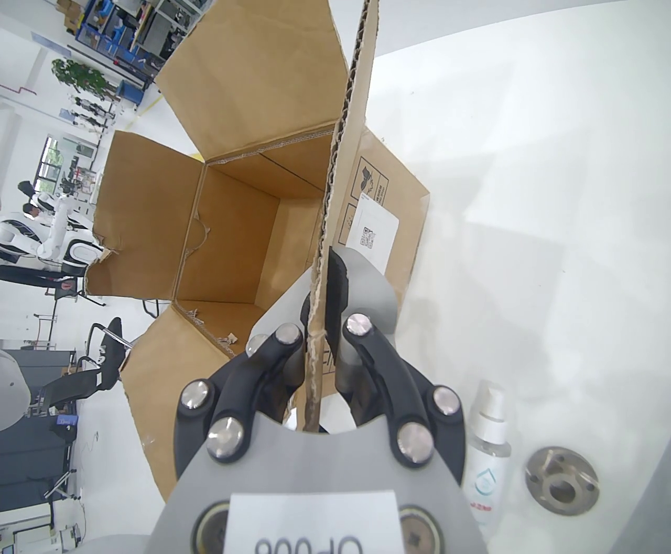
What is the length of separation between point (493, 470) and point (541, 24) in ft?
1.556

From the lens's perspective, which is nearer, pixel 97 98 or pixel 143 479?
pixel 143 479

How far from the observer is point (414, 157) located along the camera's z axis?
0.339 meters

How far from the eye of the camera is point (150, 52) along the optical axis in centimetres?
386.0

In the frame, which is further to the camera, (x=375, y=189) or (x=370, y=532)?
(x=375, y=189)

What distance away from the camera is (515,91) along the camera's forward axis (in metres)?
0.266

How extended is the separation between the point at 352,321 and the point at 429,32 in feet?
5.173

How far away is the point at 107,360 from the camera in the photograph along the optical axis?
5.511 ft

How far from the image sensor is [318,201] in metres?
0.419

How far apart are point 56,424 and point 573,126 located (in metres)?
6.561

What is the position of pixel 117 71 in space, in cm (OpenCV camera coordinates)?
(-367.4, -350.8, 412.4)

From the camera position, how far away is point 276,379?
0.079 metres

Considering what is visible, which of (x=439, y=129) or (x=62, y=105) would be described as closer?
(x=439, y=129)

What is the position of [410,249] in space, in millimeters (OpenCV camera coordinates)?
(95, -21, 280)

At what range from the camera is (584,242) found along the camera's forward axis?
0.211 metres

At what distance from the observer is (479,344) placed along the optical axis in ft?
0.833

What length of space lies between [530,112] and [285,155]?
0.274 meters
